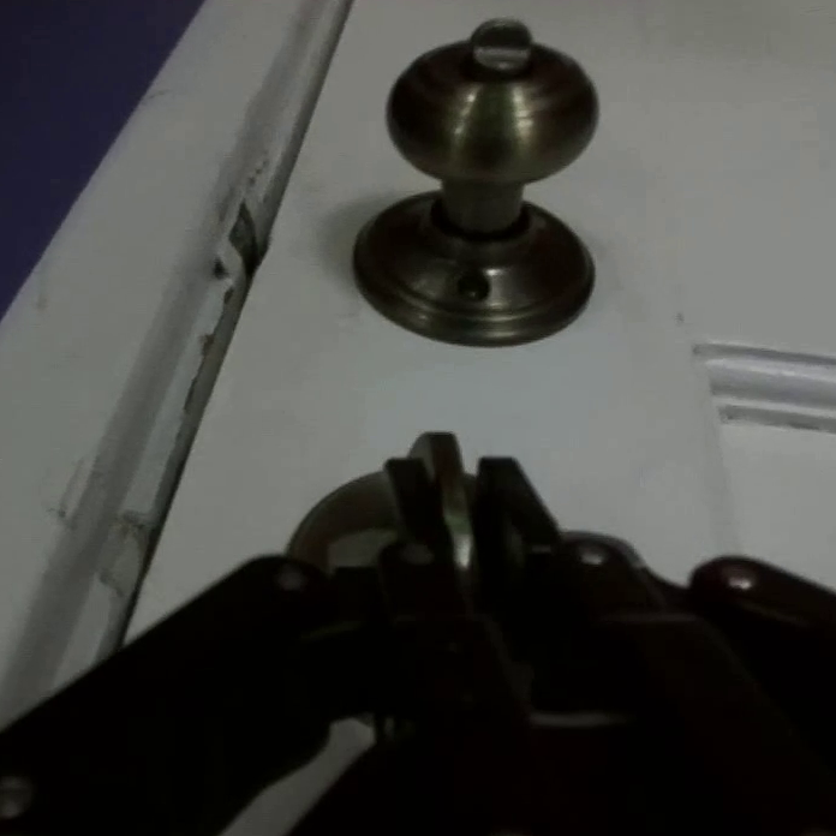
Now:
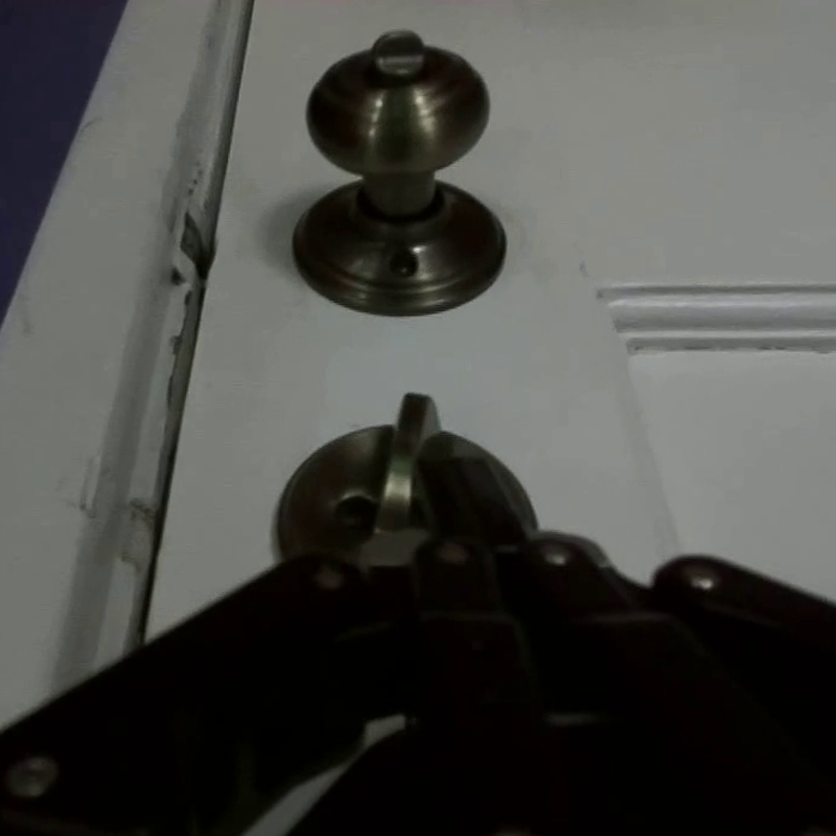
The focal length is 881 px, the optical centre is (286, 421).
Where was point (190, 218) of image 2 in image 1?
[246, 208]
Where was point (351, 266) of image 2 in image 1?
[415, 282]
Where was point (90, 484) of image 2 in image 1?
[77, 489]
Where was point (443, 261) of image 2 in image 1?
[520, 289]
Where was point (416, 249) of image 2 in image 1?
[490, 271]
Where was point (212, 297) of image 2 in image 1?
[254, 297]
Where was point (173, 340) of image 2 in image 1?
[204, 339]
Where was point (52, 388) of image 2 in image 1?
[56, 373]
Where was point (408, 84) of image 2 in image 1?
[508, 81]
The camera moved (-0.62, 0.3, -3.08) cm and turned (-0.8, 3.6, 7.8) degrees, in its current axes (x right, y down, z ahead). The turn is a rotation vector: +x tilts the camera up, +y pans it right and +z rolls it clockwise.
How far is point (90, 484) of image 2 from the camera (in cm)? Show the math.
Match in image 1: (77, 489)
Lens distortion: small
Without the rotation = (77, 489) rotated by (0.8, -3.6, -7.8) degrees = (29, 510)
Disparity in x = 29 - 90 = -61 px
Pixels from centre = 29 - 286 = -257 px
Depth = (focal length · move right - pixels from centre · move ahead) / disparity = (881 · (-0.62) - (-257) · (-3.08)) / (-61) = (-546.22 - 791.56) / (-61) = -1337.78 / (-61) = 21.9 cm
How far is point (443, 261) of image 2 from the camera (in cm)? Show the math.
Match in image 1: (520, 289)
Lens distortion: small
Without the rotation = (520, 289) rotated by (0.8, -3.6, -7.8) degrees = (442, 252)
Disparity in y = 252 - 261 = -9 px, too small to triangulate
Depth ≈ 27.7 cm
